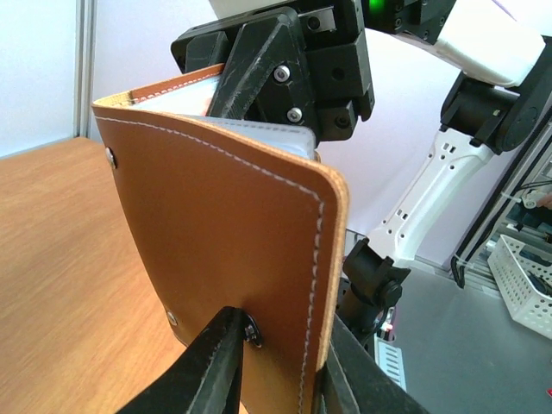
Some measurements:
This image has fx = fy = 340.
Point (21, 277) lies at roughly 453 millimetres from the camera.
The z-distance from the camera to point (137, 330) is 437 millimetres.
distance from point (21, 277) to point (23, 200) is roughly 197 millimetres
